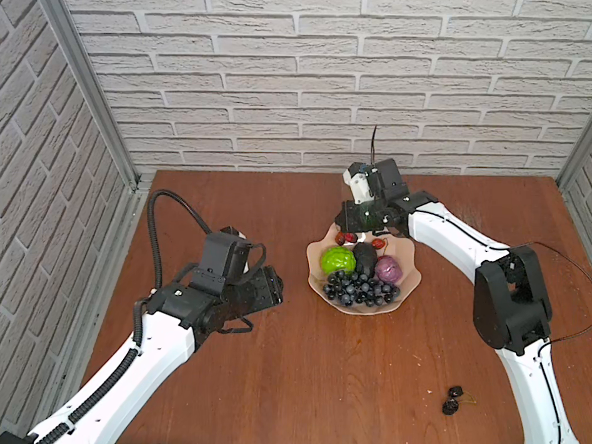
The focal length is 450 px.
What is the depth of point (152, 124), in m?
1.146
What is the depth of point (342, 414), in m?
0.851
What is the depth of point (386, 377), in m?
0.893
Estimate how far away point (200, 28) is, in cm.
95.6
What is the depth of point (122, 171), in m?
1.228
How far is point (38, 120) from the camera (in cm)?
86.6
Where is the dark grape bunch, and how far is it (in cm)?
(349, 289), 91.9 cm
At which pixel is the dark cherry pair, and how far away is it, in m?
(454, 393), 0.857 m
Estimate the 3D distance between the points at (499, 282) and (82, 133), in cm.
94.4
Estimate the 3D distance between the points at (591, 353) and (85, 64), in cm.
124.1
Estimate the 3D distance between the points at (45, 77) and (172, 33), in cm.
26.5
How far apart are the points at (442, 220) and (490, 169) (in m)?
0.626
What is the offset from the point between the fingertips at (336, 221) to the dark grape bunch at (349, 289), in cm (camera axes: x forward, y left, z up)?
-11.1, -2.6, -13.8
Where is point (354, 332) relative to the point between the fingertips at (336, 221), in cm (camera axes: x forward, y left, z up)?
-7.6, -3.7, -23.4
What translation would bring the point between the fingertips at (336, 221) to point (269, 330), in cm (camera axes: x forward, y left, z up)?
-7.3, 14.3, -23.0
